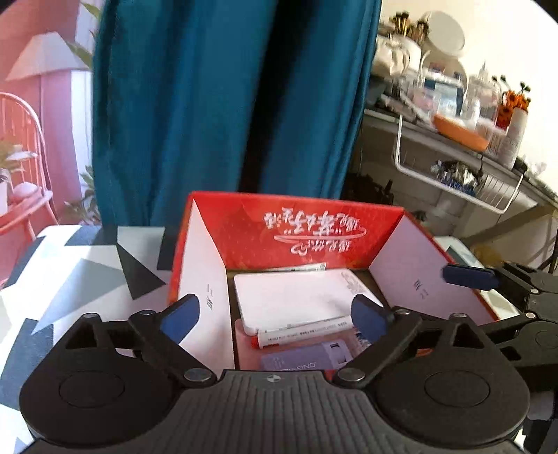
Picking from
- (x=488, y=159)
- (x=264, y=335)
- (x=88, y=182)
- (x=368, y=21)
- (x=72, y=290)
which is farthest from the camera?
(x=88, y=182)

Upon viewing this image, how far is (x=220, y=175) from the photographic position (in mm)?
407

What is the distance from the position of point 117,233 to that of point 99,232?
0.123 feet

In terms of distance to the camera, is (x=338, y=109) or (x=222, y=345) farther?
(x=338, y=109)

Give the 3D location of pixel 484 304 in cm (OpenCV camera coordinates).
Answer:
(22.6, 7.4, 20.6)

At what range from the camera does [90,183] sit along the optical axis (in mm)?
706

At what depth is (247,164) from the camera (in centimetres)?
43.7

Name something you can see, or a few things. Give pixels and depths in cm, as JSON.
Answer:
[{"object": "red cap", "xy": [254, 342], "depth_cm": 25.8}, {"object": "red cardboard box", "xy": [296, 224], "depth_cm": 33.8}]

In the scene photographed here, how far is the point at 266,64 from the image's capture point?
13.19 inches

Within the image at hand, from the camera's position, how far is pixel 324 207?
33.3cm

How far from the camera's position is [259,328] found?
10.44 inches

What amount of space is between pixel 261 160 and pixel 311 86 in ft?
0.49

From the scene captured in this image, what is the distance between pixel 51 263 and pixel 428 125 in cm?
78.5

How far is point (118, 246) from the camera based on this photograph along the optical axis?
1.252 feet

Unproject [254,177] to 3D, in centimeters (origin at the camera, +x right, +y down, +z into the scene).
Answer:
(-3.5, -10.1, 45.0)

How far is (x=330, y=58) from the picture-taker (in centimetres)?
32.2

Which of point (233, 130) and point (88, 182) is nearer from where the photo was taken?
point (233, 130)

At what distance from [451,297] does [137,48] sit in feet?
1.62
